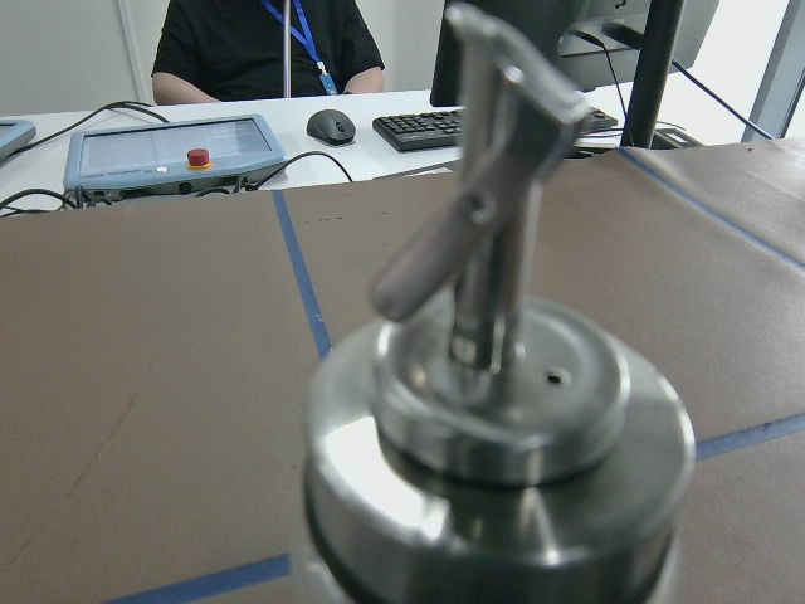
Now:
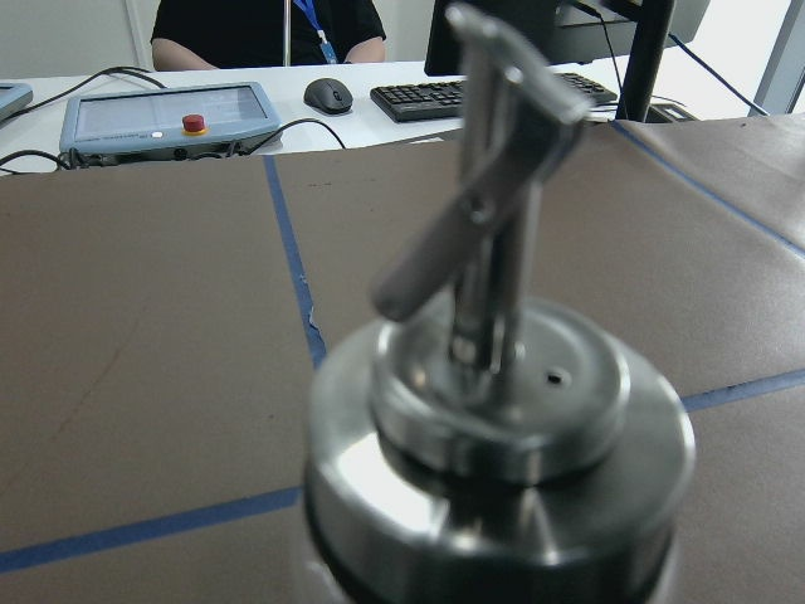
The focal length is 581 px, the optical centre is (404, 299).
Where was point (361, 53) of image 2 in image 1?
[360, 83]
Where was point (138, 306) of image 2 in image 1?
[152, 350]
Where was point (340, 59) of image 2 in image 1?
[339, 90]
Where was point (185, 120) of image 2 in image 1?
[190, 154]
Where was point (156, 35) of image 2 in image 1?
[157, 69]
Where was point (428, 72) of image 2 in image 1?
[432, 103]
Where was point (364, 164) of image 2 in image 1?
[373, 197]
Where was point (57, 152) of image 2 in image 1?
[61, 190]
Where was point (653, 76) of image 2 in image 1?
[658, 100]
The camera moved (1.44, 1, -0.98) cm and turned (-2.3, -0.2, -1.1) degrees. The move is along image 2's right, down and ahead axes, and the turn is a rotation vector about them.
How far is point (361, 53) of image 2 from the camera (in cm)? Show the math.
Match in image 1: (360, 83)
Lens distortion: small
With the camera's turn undone = (360, 83) rotated by (2.3, 0.2, 1.1) degrees = (366, 55)
Parallax in x = 366 - 361 = 5 px, too small to triangulate
Depth by eye ≈ 159.1 cm
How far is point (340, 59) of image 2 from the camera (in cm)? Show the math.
Match in image 1: (339, 90)
Lens distortion: small
With the camera's turn undone = (339, 90) rotated by (2.3, 0.2, 1.1) degrees = (344, 62)
Parallax in x = 344 - 340 = 4 px, too small to triangulate
Depth by eye ≈ 160.0 cm
